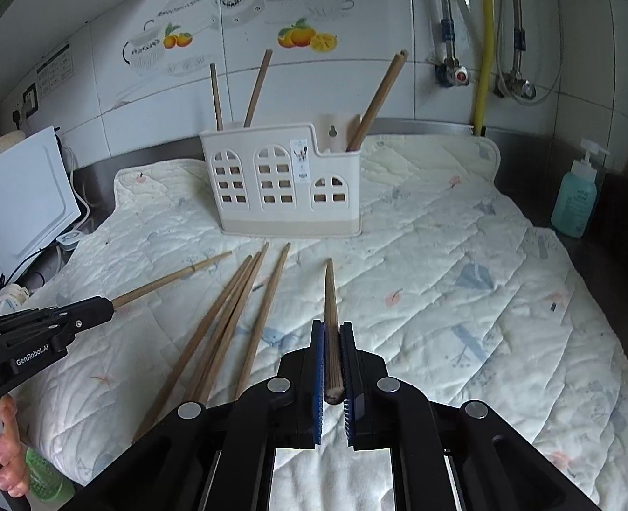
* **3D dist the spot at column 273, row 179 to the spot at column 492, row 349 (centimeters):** 28.6
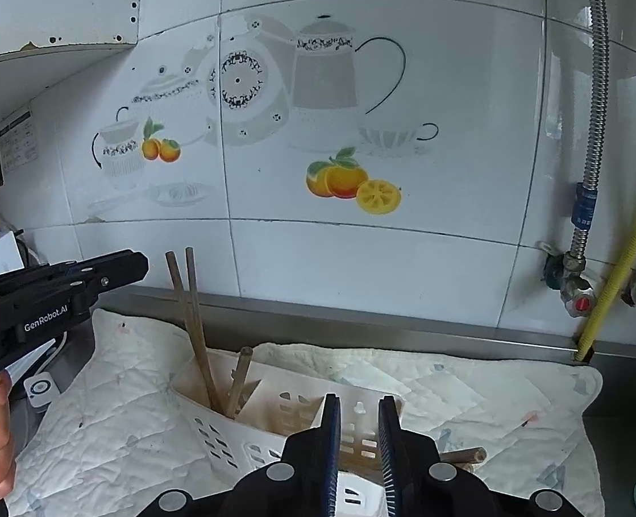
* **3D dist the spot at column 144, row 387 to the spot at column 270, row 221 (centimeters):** 30.9
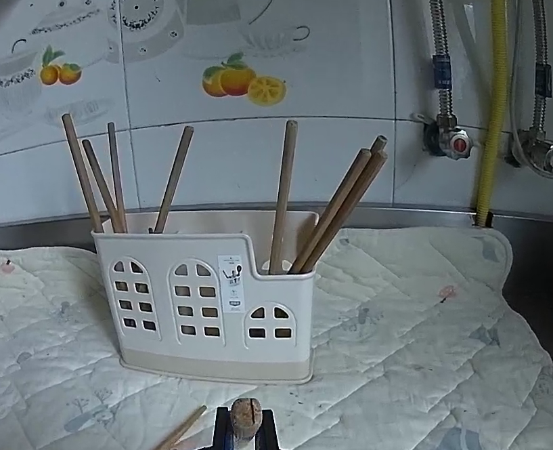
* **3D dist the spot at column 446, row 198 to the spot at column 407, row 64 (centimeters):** 18.0
